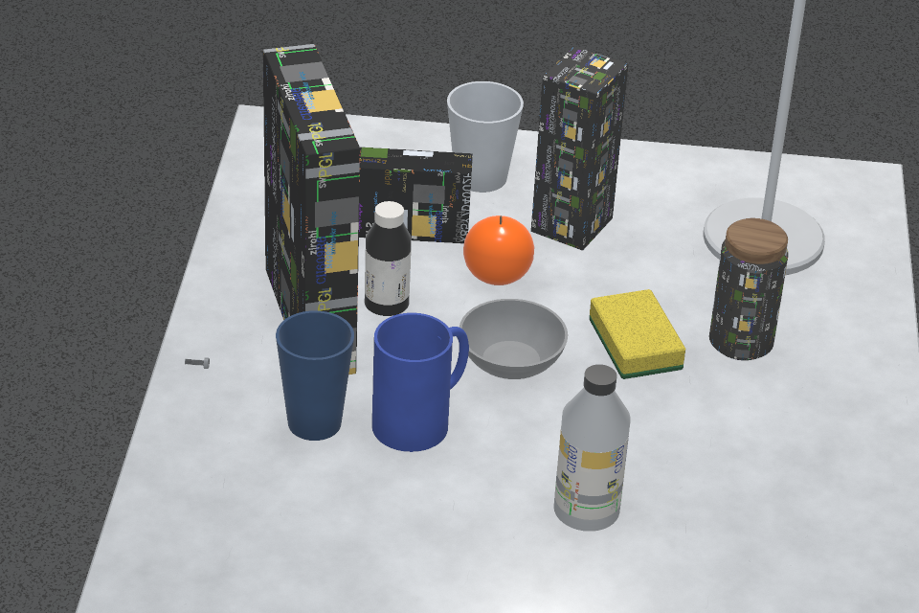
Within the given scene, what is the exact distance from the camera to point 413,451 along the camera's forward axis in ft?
7.435

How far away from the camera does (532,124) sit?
408.5cm

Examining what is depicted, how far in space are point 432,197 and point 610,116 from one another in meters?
0.214

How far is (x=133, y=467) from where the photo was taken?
7.318 feet

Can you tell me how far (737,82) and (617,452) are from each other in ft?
7.189

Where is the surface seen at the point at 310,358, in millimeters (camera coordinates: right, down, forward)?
(-143, 50, 2196)

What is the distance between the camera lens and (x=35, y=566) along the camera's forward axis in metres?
3.162

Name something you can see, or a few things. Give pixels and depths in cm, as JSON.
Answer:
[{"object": "bottle", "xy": [592, 453], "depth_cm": 212.6}, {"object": "cup", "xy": [485, 129], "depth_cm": 255.5}]

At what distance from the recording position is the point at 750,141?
160.38 inches

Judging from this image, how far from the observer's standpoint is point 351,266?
2.269 metres

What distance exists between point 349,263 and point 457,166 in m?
0.275

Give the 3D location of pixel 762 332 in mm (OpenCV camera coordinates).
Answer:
(314, 27, 2375)

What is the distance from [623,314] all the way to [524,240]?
0.450ft

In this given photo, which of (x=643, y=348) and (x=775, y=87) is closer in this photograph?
(x=643, y=348)

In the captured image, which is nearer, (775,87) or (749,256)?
(749,256)

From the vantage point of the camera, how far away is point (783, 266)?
233.6cm

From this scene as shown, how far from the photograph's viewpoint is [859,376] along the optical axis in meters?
2.388

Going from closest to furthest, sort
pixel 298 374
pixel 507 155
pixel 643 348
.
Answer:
1. pixel 298 374
2. pixel 643 348
3. pixel 507 155
